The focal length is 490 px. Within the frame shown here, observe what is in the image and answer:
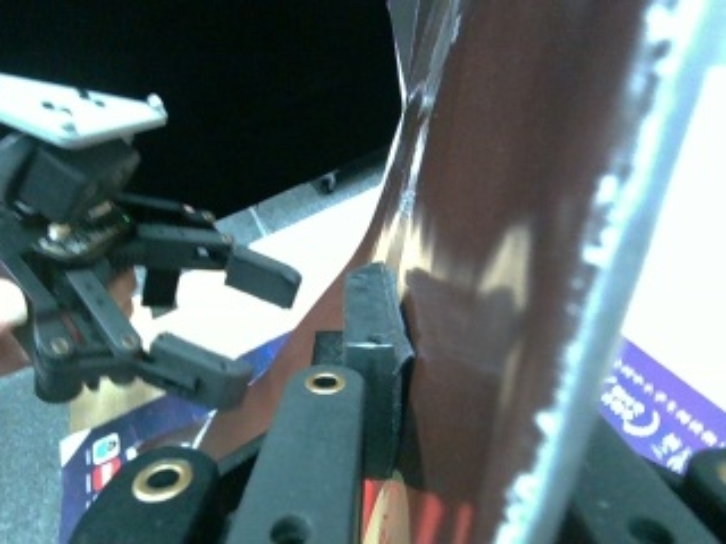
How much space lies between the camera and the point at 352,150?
1.492 metres

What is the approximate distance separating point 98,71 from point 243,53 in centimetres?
32.2

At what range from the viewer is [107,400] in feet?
0.987

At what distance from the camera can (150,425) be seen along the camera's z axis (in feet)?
0.869

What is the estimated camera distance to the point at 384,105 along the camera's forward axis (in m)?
1.449

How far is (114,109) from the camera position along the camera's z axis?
20.3 cm

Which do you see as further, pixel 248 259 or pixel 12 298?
pixel 248 259

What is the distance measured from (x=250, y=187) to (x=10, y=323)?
4.150 ft

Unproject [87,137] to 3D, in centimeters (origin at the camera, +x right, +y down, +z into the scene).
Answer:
(-10.1, -5.0, 17.8)

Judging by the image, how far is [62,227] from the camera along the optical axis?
198mm

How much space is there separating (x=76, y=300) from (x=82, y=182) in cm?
4.5

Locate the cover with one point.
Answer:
[513,227]

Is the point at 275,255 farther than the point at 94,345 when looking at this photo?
Yes

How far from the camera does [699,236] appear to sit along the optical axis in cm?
29.6

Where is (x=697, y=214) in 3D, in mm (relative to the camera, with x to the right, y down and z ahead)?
(210, -36, 310)

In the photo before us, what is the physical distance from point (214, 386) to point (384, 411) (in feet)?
0.390

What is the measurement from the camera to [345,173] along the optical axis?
163.9 centimetres

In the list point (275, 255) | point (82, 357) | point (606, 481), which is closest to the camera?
point (606, 481)
